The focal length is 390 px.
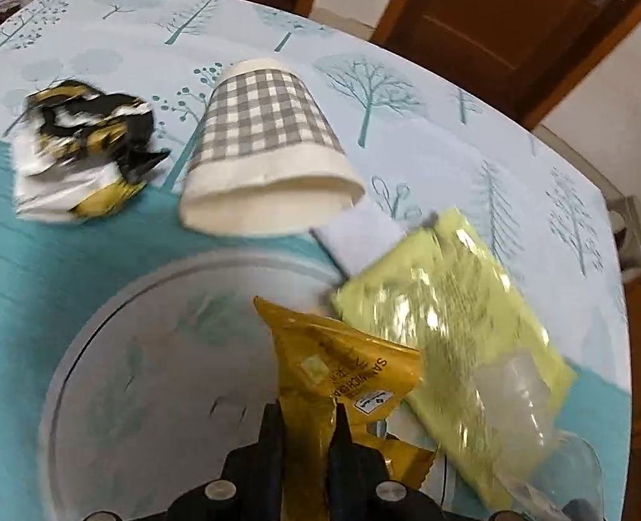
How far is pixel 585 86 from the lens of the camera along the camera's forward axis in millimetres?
1423

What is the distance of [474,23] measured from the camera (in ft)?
4.94

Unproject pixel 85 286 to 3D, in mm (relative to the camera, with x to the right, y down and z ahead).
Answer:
(-111, 9, 161)

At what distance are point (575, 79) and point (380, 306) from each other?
6.253 ft

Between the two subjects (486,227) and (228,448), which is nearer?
(228,448)

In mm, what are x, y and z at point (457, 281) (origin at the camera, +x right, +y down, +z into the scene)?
(72, 9, 197)

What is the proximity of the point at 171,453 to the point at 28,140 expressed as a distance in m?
0.15

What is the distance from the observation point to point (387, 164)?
0.26 metres

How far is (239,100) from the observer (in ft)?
0.59

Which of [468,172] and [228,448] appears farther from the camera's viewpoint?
[468,172]

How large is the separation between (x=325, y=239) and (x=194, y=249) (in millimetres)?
70

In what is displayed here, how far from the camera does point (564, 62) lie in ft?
4.68

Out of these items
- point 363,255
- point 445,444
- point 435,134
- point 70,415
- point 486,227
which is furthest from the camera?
point 435,134

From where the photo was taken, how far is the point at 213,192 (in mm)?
163

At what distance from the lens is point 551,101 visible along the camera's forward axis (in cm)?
154.3

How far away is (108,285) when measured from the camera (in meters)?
0.17

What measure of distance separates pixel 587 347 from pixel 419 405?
0.19 meters

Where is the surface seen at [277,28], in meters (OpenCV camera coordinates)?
(-0.034, -0.208, 0.301)

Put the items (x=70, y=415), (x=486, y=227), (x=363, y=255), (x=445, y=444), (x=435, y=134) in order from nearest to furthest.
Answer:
(x=70, y=415) → (x=445, y=444) → (x=363, y=255) → (x=486, y=227) → (x=435, y=134)

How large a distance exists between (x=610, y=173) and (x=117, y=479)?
2502 millimetres

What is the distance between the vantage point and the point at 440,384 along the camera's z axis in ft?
0.58

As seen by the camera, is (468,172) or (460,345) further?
(468,172)

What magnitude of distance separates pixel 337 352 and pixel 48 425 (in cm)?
13.2
